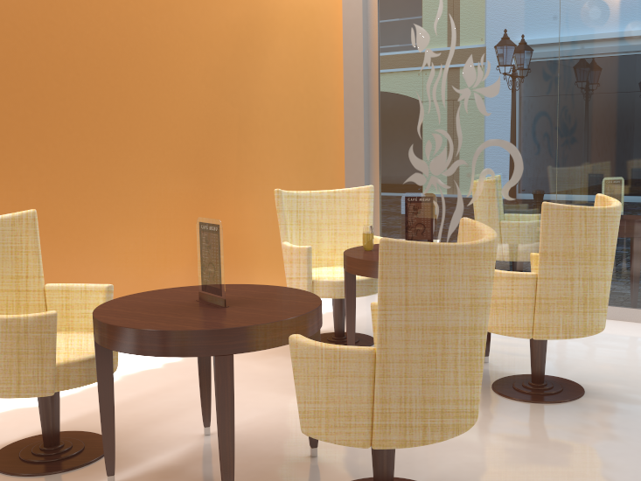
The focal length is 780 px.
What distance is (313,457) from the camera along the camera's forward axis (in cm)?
323

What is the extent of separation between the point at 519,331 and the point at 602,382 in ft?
2.50

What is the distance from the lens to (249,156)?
5675 mm

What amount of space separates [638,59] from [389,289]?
12.7 ft

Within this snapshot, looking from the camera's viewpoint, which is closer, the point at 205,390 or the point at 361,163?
the point at 205,390

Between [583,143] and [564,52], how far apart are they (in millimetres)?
682

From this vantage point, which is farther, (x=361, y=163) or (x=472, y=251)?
(x=361, y=163)

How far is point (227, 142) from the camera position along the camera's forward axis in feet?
18.0

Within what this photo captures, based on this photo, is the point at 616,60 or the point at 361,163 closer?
the point at 616,60

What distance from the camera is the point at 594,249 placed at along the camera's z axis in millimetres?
3604

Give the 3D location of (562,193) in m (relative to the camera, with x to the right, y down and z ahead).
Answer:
(1.80, -0.35, 5.68)

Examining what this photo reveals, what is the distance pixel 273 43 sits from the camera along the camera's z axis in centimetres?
582

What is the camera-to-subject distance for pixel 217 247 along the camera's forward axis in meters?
2.99

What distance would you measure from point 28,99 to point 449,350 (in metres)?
2.89

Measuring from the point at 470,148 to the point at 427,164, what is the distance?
16.1 inches

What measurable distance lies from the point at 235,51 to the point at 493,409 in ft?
10.3

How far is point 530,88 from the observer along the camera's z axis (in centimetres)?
574

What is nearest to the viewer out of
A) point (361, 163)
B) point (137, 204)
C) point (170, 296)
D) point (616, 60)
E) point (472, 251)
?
point (472, 251)

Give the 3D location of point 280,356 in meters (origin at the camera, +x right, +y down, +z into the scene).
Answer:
(-0.25, 0.72, 4.81)

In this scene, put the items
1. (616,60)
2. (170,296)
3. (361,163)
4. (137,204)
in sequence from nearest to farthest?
(170,296) → (137,204) → (616,60) → (361,163)

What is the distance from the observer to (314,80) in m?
6.26

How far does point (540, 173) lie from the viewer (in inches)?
227

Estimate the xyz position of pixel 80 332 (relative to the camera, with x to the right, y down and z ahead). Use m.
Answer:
(-1.08, 0.42, 3.56)
